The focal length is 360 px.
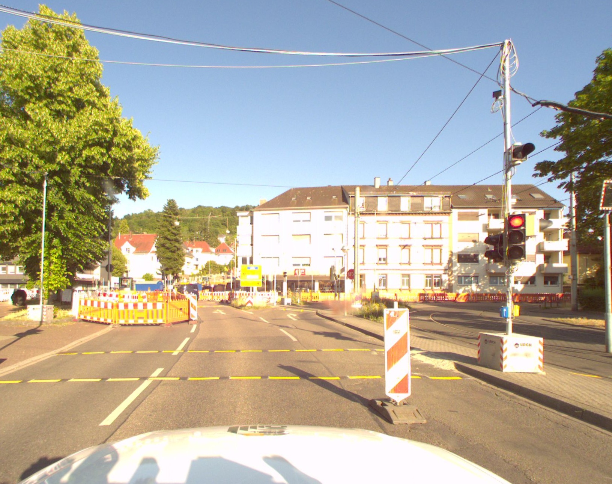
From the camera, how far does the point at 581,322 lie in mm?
18333

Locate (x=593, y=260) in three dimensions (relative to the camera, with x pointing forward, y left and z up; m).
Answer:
(60.65, -41.61, -3.20)

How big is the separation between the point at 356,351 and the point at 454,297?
37.6 metres

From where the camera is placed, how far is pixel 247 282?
28.8m

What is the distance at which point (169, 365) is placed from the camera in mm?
6758

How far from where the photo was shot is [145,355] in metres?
7.80

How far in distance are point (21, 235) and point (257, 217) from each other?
34.7m

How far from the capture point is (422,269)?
163 ft

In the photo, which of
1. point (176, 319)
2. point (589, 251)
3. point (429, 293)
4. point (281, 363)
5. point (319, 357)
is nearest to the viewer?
point (281, 363)

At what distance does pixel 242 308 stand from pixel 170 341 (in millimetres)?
16284

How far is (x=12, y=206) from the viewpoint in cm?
1310

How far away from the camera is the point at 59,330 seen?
11.7m

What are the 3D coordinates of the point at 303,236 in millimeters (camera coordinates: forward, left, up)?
(49904, 639, 591)

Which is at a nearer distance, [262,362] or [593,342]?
[262,362]

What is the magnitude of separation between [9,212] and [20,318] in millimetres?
4311

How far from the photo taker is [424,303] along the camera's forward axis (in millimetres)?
38406

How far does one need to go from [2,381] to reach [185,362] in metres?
3.20

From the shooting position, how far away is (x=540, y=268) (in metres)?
51.1

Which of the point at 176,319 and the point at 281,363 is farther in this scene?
the point at 176,319

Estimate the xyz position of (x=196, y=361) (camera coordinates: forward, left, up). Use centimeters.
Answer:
(710, 229, -244)

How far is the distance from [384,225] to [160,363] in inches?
1788

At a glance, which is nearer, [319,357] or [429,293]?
[319,357]

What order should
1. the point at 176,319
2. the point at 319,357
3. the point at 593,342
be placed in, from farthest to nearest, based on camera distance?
1. the point at 176,319
2. the point at 593,342
3. the point at 319,357
